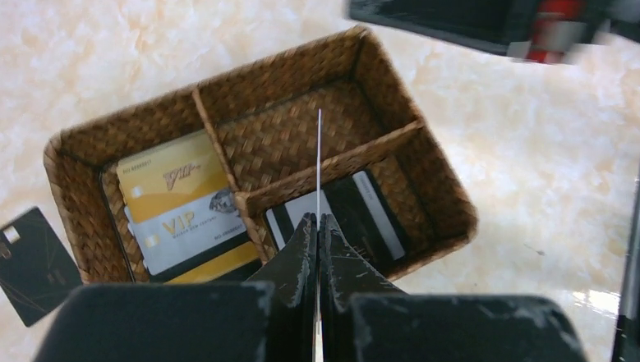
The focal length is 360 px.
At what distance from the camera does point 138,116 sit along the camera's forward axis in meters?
0.260

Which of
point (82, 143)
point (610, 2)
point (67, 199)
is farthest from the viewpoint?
point (82, 143)

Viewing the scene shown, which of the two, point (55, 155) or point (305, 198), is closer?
point (55, 155)

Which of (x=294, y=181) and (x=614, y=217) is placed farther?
(x=614, y=217)

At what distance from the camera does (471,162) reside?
1.158ft

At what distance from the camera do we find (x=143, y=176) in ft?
0.989

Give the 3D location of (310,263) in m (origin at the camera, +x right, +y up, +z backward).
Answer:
(-0.003, -0.022, -0.094)

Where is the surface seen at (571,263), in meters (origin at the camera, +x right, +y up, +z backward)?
(0.243, -0.080, -0.341)

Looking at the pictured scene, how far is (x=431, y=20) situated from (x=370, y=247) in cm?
20.8

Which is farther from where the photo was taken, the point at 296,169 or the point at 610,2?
the point at 296,169

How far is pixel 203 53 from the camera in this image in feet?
1.144

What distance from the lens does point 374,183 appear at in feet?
1.073

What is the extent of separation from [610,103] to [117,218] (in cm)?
51.3

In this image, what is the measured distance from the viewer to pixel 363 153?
27.0cm

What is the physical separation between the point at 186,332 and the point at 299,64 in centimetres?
28.3

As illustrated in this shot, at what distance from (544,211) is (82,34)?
48.6 centimetres

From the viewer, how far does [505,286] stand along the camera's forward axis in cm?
32.9

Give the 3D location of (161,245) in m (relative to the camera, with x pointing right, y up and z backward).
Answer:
(-0.130, -0.053, -0.291)

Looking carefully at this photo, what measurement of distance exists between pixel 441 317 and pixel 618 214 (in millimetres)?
439

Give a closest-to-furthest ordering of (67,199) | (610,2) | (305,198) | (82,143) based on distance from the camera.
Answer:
1. (610,2)
2. (67,199)
3. (82,143)
4. (305,198)

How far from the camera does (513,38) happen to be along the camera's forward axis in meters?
0.125

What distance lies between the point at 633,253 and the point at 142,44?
0.528 m

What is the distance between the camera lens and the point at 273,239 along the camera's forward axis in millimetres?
306
